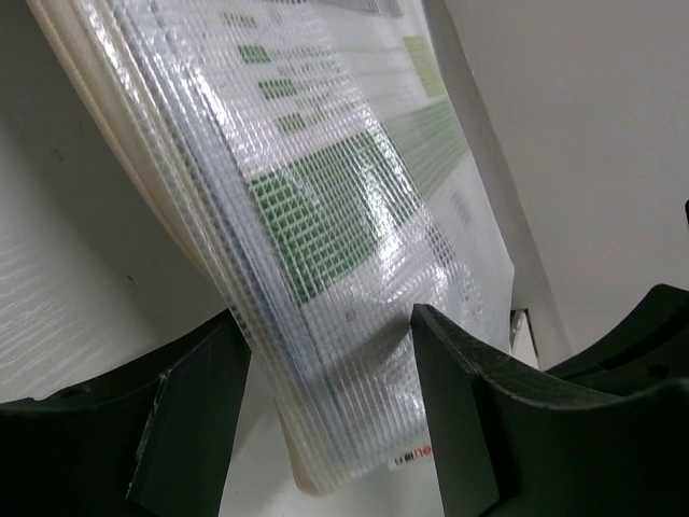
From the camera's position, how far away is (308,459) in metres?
0.130

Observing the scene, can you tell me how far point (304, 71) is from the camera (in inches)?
5.92

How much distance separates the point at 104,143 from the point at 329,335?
0.099m

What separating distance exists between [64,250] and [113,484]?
89 mm

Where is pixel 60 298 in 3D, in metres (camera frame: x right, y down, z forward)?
(-0.086, 0.010, 0.125)

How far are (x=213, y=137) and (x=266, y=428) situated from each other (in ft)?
0.436

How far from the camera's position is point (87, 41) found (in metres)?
0.093

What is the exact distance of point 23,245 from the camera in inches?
4.66

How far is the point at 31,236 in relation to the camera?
0.120 meters

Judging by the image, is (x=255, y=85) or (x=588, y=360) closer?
(x=255, y=85)

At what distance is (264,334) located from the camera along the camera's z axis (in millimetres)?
115

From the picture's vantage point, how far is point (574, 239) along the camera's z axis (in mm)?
533

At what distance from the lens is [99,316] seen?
0.439 feet

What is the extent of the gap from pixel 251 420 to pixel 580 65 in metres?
0.474

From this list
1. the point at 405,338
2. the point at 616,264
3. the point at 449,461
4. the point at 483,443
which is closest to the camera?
the point at 483,443

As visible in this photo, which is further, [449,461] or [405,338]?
[405,338]

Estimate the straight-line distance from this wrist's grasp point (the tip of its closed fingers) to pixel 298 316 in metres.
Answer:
0.031

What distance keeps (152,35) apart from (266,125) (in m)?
0.037

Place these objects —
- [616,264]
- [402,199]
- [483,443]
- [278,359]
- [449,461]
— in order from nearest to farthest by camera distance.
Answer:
1. [483,443]
2. [449,461]
3. [278,359]
4. [402,199]
5. [616,264]

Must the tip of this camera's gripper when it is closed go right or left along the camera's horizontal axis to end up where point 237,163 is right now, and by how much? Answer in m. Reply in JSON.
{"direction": "left", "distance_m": 0.024}

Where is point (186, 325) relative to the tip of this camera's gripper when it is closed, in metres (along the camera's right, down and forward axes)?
(-0.055, 0.007, 0.010)

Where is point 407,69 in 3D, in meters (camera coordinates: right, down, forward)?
(0.033, -0.107, 0.230)

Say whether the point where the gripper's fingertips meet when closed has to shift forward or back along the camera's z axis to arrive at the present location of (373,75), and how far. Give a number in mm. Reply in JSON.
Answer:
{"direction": "forward", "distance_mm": 43}

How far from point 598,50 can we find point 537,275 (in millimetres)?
279

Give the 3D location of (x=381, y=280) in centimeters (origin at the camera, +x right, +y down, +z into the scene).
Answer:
(1.2, 0.6, 14.9)

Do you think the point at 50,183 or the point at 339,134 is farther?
the point at 339,134

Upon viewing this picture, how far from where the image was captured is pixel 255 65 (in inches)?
5.13
